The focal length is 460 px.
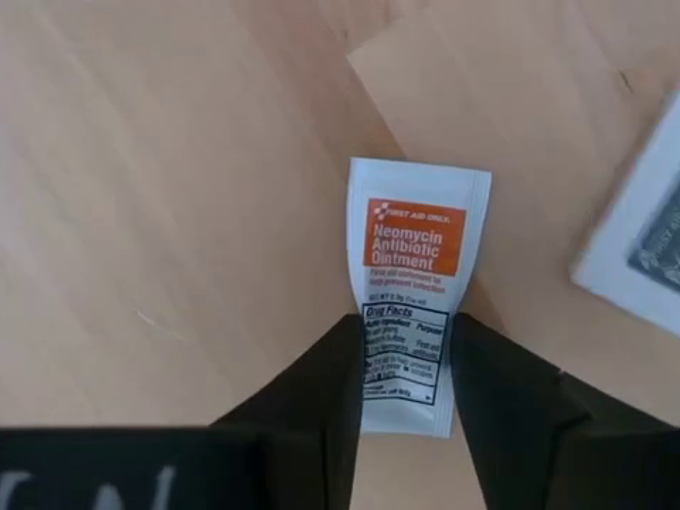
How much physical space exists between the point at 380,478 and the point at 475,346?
0.162 feet

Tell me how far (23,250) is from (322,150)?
2.91 inches

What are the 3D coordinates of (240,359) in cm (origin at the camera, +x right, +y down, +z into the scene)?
(-2.4, 2.5, 11.1)

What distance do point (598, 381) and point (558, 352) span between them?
0.012 meters

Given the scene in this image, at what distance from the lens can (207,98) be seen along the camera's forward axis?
101mm

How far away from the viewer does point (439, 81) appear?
9.6 centimetres

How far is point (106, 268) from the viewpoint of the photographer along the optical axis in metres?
0.110

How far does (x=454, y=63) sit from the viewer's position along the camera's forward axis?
9.6 centimetres

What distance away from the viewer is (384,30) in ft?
0.314

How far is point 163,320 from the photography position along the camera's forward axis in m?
0.111

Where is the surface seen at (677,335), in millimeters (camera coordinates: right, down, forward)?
(78, 18, 100)

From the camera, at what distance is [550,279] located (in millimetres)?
101

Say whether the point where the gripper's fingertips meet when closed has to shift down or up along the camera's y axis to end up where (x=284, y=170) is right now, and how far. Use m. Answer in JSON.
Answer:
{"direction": "up", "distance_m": 0.039}

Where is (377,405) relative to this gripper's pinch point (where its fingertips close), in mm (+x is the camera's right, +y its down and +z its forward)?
(-8, 15, -3)

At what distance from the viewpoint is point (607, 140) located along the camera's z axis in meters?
0.095

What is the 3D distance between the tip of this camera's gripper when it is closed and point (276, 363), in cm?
3.2

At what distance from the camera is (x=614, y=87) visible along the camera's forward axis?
0.093 metres

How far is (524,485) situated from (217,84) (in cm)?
9.6

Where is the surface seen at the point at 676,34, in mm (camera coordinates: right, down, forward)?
(70, -46, 91)

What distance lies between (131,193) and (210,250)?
0.022 meters

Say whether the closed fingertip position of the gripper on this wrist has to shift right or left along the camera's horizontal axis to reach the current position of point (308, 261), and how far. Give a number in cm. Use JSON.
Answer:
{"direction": "left", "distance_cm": 2.4}

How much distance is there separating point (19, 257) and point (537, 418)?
0.116m
